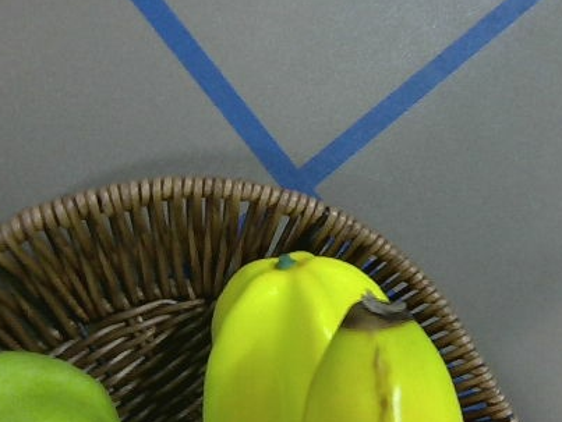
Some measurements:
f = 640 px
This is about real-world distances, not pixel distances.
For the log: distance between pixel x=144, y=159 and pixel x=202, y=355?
78 millimeters

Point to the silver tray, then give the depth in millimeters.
The camera can't see the silver tray from here.

